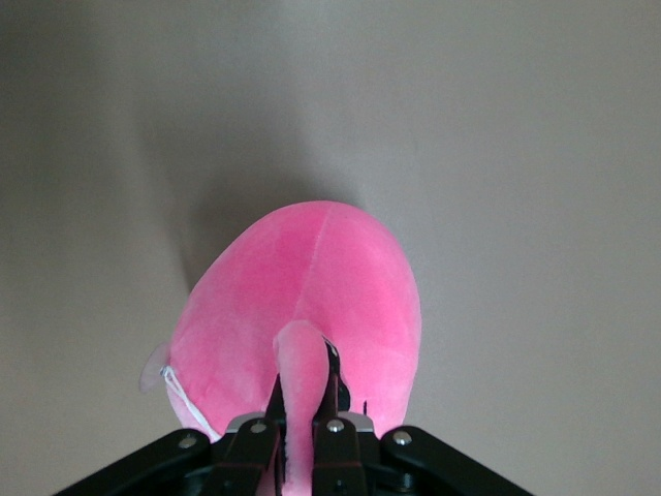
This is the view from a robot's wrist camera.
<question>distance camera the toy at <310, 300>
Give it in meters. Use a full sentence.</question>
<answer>In camera coordinates, the toy at <310, 300> has a depth of 0.18 meters.</answer>
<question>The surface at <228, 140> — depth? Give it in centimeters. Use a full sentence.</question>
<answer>The surface at <228, 140> has a depth from the camera of 35 centimeters.</answer>
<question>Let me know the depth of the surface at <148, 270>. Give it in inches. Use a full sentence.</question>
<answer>In this image, the depth of the surface at <148, 270> is roughly 14 inches.</answer>
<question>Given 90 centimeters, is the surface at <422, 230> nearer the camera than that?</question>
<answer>yes</answer>
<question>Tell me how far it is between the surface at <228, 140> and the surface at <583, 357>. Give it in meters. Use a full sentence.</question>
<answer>distance from the surface at <228, 140> to the surface at <583, 357> is roughly 0.38 meters</answer>
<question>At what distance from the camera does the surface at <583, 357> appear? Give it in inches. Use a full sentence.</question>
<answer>The surface at <583, 357> is at a depth of 15 inches.</answer>
